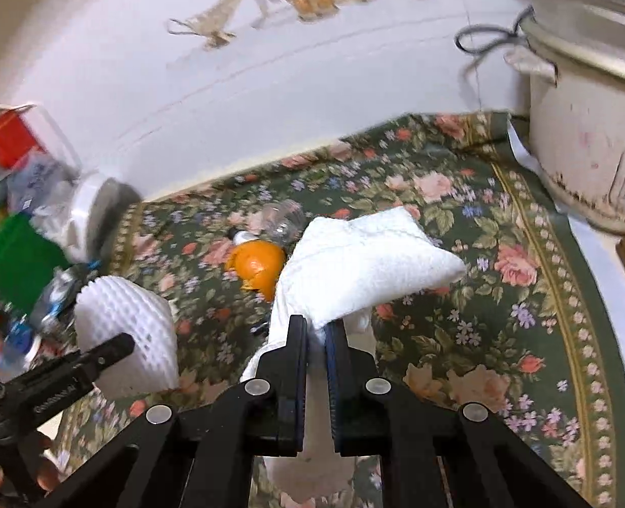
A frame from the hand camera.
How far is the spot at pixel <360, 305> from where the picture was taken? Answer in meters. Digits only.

0.124

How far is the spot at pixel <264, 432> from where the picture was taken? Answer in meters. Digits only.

0.068

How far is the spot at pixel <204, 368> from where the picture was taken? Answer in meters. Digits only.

0.339

